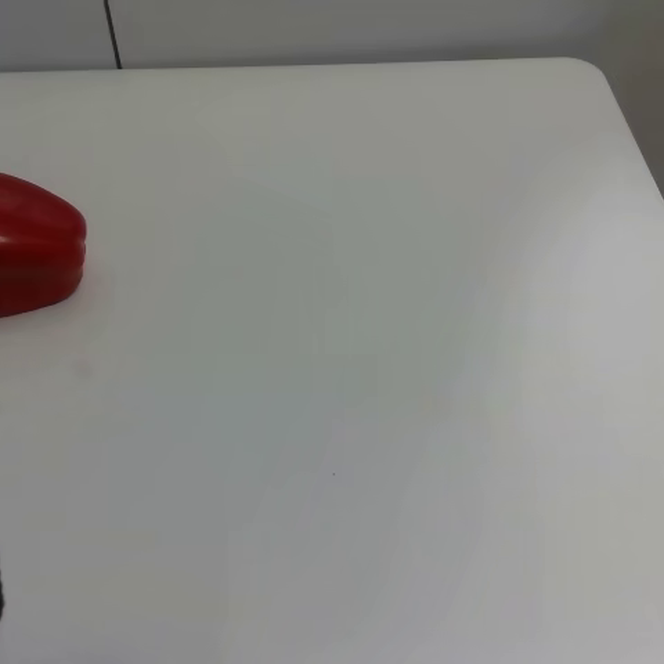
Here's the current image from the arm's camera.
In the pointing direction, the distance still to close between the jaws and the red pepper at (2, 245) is 33.7 centimetres.
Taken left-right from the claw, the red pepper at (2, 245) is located 17.9 centimetres to the left.
